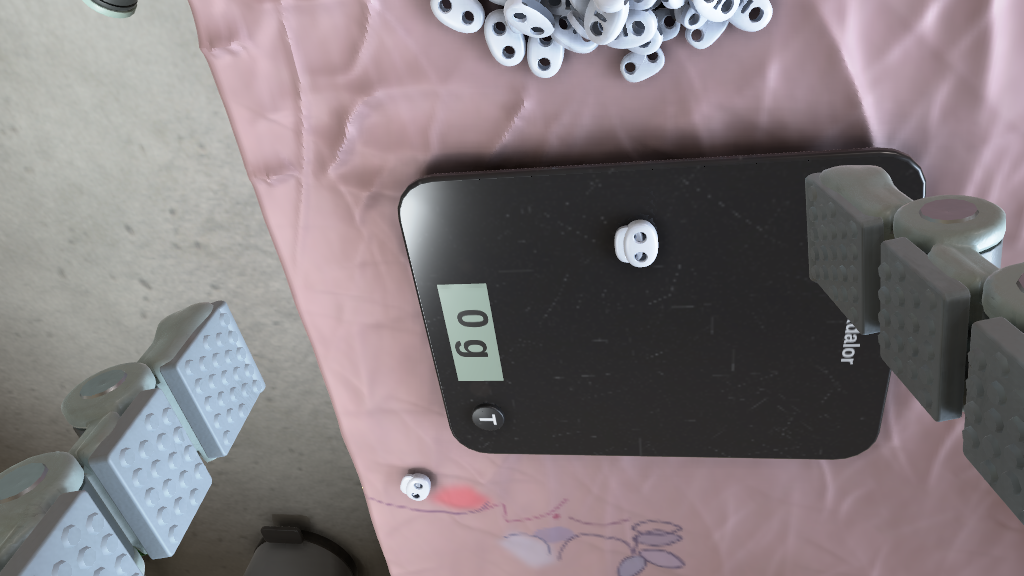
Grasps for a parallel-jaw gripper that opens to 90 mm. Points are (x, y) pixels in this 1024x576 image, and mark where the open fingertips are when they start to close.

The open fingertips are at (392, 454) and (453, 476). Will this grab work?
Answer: No

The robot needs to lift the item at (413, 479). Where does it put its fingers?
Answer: [[386, 473], [447, 492]]

